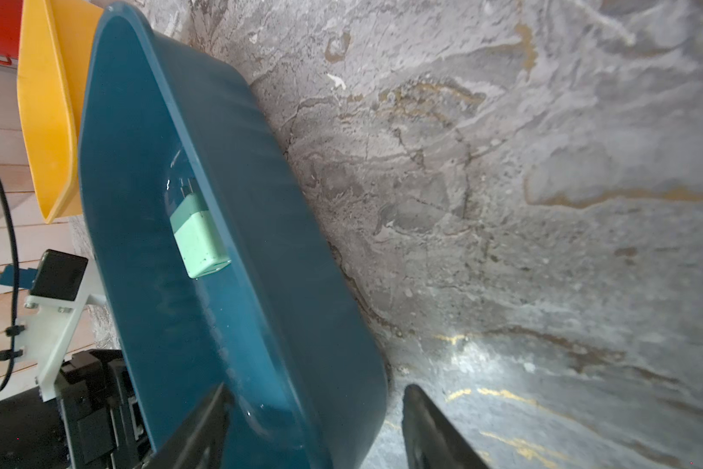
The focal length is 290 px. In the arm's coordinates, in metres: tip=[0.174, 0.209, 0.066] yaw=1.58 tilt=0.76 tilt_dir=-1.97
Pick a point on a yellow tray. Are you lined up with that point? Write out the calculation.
Yellow tray: pixel (59, 20)
Going straight down, the gripper lands at: (336, 390)
Error right in the picture ≈ -0.261 m
Error up in the picture ≈ 0.181 m
Picture right, in the arm's axes = (cos(yaw), sin(yaw)) = (cos(1.58), sin(1.58)) = (-0.009, 1.000)
Picture up, in the arm's axes = (-sin(yaw), cos(yaw)) = (-1.000, -0.009)
Move = error right * picture right + error up * picture up = -0.261 * (-0.009, 1.000) + 0.181 * (-1.000, -0.009) = (-0.179, -0.263) m
New position = tip + move = (0.174, 0.209) + (-0.179, -0.263) = (-0.005, -0.054) m
Distance to move = sqrt((-0.179)^2 + (-0.263)^2) = 0.318 m
Lined up (within 0.02 m)? 0.318 >= 0.02, so no
